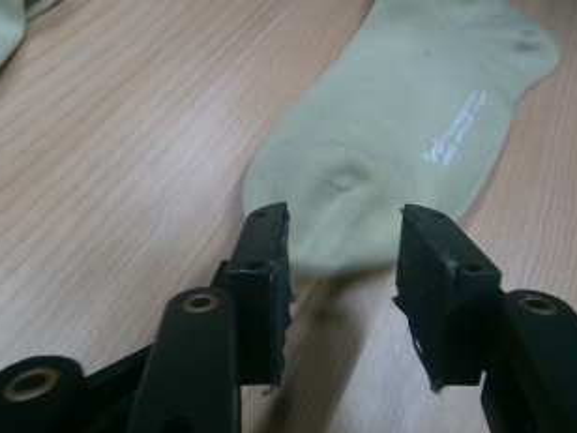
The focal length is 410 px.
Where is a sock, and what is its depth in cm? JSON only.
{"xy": [388, 137], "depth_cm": 15.1}
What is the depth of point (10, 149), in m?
0.127
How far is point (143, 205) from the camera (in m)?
0.126
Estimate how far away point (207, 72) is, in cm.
15.7
